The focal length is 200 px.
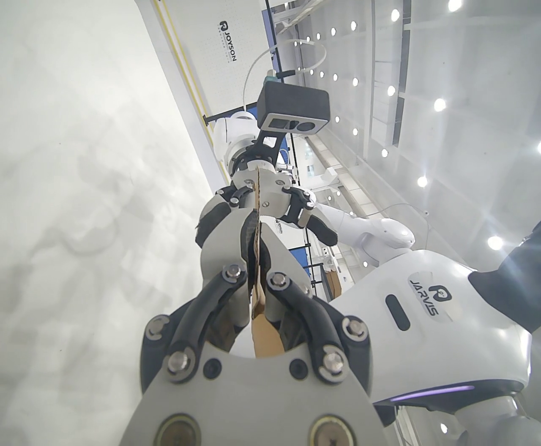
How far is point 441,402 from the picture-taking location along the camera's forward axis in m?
0.304

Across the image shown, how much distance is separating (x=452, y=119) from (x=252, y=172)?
4.337 m

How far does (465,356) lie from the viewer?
0.920 feet

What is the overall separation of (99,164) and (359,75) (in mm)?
5999

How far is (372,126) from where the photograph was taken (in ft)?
15.306

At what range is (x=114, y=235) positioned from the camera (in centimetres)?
26.5

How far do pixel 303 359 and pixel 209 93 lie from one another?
10.749ft

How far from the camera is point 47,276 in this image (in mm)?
174

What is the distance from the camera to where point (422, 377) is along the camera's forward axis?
0.306 m

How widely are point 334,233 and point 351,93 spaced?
631.4 cm

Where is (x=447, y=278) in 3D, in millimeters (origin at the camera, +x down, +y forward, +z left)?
(97, 357, -352)

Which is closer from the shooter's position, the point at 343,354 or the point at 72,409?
the point at 343,354

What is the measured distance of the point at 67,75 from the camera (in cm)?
22.5

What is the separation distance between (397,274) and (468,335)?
0.145 m

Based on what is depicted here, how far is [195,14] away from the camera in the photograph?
213.1 centimetres

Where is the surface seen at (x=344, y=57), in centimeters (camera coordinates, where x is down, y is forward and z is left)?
(-416.5, 472.6, -211.6)

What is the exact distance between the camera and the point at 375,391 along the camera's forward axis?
0.359m

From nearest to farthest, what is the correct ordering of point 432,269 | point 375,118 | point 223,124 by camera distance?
1. point 223,124
2. point 432,269
3. point 375,118

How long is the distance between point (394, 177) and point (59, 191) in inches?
216.65

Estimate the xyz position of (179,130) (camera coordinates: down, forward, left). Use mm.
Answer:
(-263, 543, 214)

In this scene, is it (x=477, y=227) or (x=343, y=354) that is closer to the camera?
(x=343, y=354)

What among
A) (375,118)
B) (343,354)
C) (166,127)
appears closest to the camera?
(343,354)

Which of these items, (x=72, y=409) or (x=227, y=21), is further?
(x=227, y=21)
